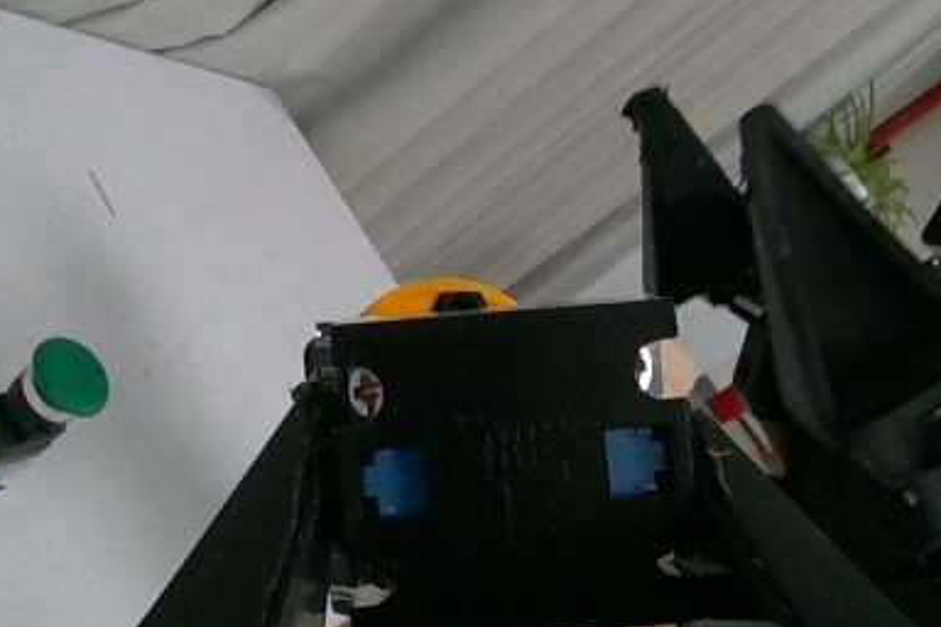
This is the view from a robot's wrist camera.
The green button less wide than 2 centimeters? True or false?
false

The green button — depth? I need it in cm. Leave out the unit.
41.3

